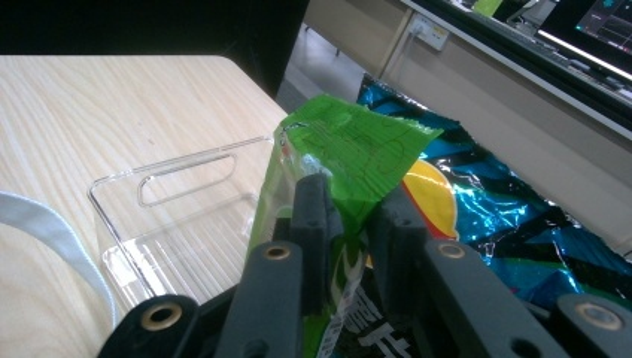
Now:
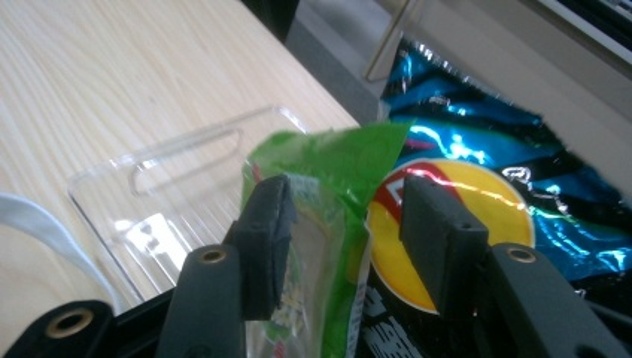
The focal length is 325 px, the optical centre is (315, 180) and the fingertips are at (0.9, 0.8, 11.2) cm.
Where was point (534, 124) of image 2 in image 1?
[455, 128]
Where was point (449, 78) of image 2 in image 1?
[398, 101]
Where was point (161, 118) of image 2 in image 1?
[157, 156]
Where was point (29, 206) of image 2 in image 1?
[45, 210]
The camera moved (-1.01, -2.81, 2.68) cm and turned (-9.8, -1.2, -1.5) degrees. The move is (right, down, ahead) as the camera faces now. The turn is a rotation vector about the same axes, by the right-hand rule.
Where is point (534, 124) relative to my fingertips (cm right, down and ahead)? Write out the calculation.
Match in image 1: (455, 128)
Lens distortion: small
With the camera's turn undone = (455, 128) rotated by (9.8, 1.2, 1.5) degrees = (472, 72)
Disparity in x = 472 - 534 = -62 px
Pixels from centre = 472 - 315 = 157 px
Depth = (focal length * move right - pixels from centre * move ahead) / disparity = (325 * (-1.01) - 157 * 2.68) / (-62) = (-328.25 - 420.76) / (-62) = -749.01 / (-62) = 12.1 cm
Right of the camera = (x - centre x) * depth / focal length = (534 - 315) * 12.1 / 325 = 8.2 cm
Down from the camera = (y - centre y) * depth / focal length = (124 - 180) * 12.1 / 325 = -2.1 cm
From the fingertips = (right, down, depth) - fingertips = (8.2, -2.1, 12.1) - (0.9, 0.8, 11.2) = (7.3, -2.9, 0.9) cm
Between the fingers? no
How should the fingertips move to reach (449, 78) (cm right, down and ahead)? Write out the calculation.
Match in image 1: (398, 101)
Lens distortion: small
With the camera's turn undone = (398, 101) rotated by (9.8, 1.2, 1.5) degrees = (413, 41)
Disparity in y = 41 - 78 = -37 px
Pixels from centre = 41 - 180 = -139 px
Depth = (focal length * move down - pixels from centre * move ahead) / disparity = (325 * (-2.81) - (-139) * 2.68) / (-37) = (-913.25 - (-372.52)) / (-37) = -540.73 / (-37) = 14.6 cm
Right of the camera = (x - centre x) * depth / focal length = (449 - 315) * 14.6 / 325 = 6.0 cm
Down from the camera = (y - centre y) * depth / focal length = (78 - 180) * 14.6 / 325 = -4.6 cm
From the fingertips = (right, down, depth) - fingertips = (6.0, -4.6, 14.6) - (0.9, 0.8, 11.2) = (5.1, -5.4, 3.4) cm
Between the fingers? no
